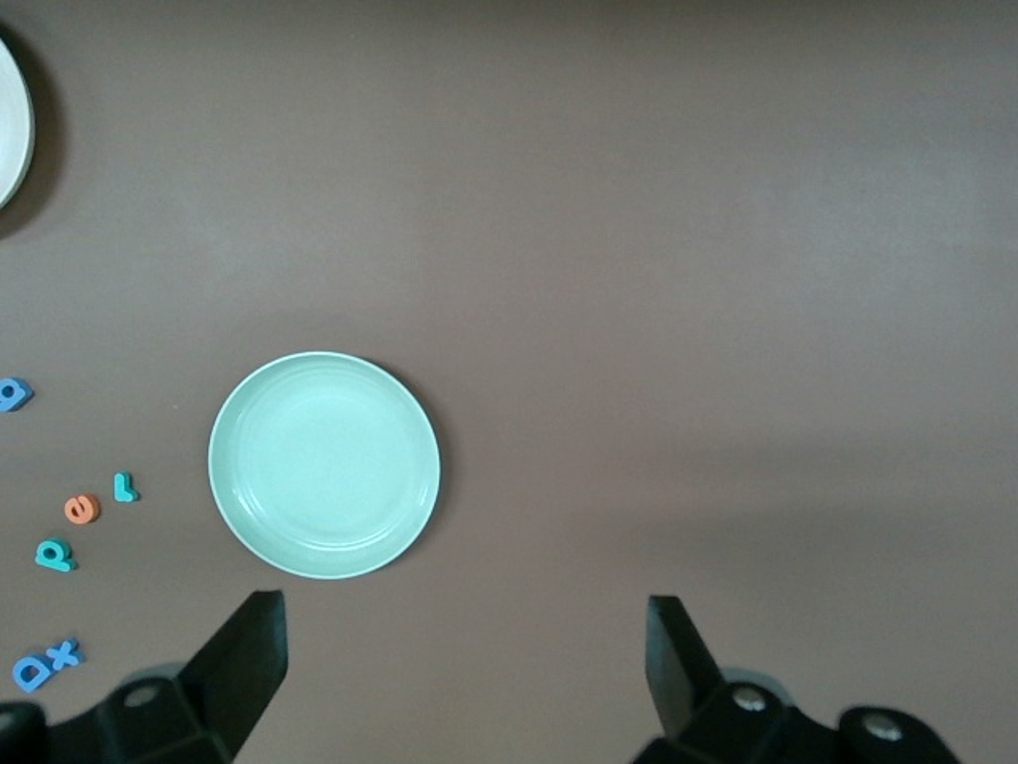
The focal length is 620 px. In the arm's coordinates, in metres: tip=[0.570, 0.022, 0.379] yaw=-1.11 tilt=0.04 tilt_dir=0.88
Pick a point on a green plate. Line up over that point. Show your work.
Green plate: pixel (323, 449)
Where the gripper would land: (504, 417)
Error right in the picture ≈ -0.160 m
Error up in the picture ≈ -0.027 m
Picture right, in the arm's axes = (cos(yaw), sin(yaw)) = (cos(-1.11), sin(-1.11)) = (0.445, -0.896)
Picture up, in the arm's axes = (-sin(yaw), cos(yaw)) = (0.896, 0.445)
Move = error right × picture right + error up × picture up = -0.160 × (0.445, -0.896) + (-0.027) × (0.896, 0.445) = (-0.095, 0.131) m
Target = tip + move = (0.570, 0.022) + (-0.095, 0.131) = (0.475, 0.153) m
Distance to move = √((-0.095)² + 0.131²) = 0.162 m
Lined up already (within 0.02 m)? 0.162 ≥ 0.02, so no
